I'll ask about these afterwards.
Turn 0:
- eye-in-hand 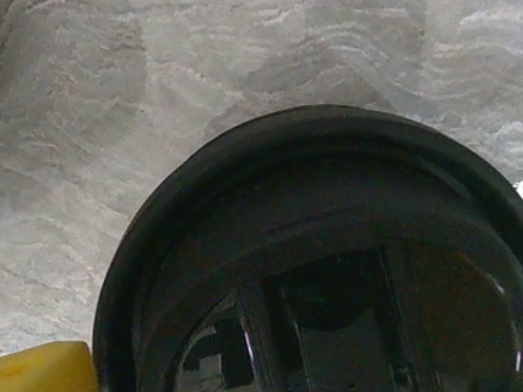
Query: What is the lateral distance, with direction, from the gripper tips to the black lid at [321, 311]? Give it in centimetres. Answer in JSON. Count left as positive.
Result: {"left_cm": -0.1}
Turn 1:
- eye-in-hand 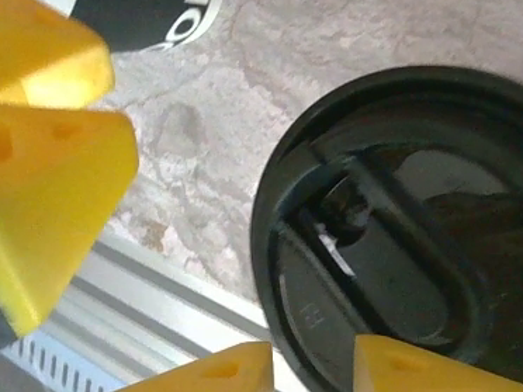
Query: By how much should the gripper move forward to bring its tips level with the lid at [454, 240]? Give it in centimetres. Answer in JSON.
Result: {"result_cm": 1.8}
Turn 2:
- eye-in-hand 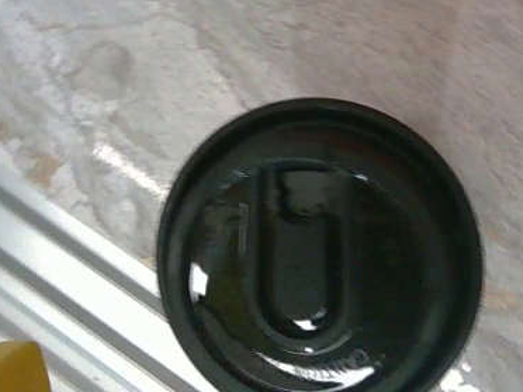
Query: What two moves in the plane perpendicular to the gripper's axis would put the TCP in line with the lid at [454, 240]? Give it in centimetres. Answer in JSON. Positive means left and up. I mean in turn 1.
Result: {"left_cm": -2.7, "up_cm": 1.3}
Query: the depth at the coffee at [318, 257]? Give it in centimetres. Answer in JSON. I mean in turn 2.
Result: {"result_cm": 13.3}
